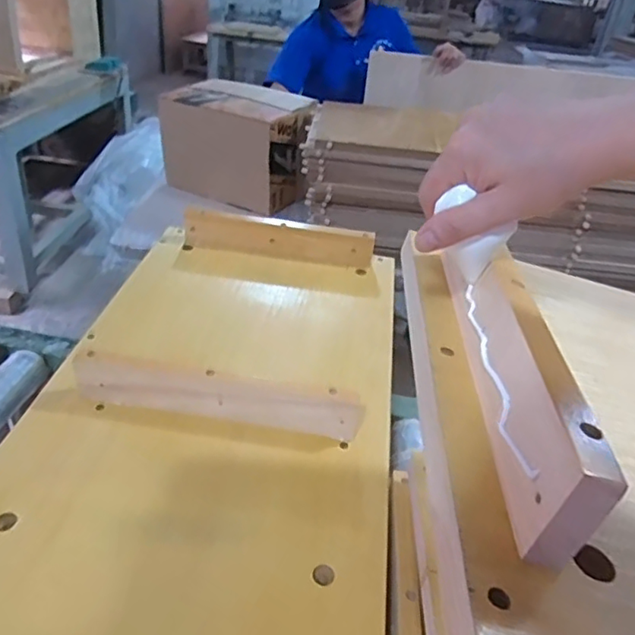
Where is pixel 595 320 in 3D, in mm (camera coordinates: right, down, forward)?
(235, 3, 487)

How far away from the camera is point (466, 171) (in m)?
0.336

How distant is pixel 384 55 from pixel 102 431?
4.867ft

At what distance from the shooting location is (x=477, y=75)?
1707mm

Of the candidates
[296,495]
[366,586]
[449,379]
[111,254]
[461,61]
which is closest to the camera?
[449,379]

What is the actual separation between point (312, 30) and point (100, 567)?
157.1 cm

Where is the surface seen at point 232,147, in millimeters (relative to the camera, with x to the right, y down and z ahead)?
(-212, -422, 1435)

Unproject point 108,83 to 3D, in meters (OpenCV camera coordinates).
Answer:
(-0.935, -1.051, 2.588)

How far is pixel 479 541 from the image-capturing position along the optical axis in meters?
0.252

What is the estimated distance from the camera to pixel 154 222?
1.326 meters

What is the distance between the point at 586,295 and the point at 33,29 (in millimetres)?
2604

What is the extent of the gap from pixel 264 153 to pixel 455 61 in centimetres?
70.6

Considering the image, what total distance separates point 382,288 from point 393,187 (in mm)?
394

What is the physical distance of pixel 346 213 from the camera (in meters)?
1.244

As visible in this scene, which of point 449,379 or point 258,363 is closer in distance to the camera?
point 449,379

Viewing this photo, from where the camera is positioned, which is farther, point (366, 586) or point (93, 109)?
point (93, 109)

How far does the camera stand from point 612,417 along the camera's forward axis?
0.371m

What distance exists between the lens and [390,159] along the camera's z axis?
46.02 inches

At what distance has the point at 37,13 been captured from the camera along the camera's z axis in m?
2.345

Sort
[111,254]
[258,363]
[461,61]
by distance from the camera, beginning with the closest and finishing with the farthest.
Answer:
[258,363] < [111,254] < [461,61]

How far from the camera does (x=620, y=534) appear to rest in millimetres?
280

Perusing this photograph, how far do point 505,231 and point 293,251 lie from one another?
626mm

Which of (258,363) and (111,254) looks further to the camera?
(111,254)
